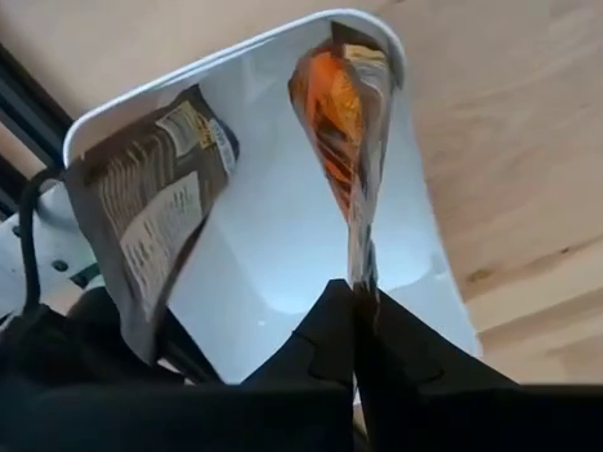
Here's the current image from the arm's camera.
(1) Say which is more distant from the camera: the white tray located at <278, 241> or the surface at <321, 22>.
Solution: The white tray located at <278, 241>.
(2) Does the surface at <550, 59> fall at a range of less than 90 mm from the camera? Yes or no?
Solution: No.
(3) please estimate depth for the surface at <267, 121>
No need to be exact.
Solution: 227 mm.
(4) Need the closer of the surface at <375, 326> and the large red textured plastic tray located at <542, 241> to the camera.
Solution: I don't see the large red textured plastic tray anywhere in the frame.
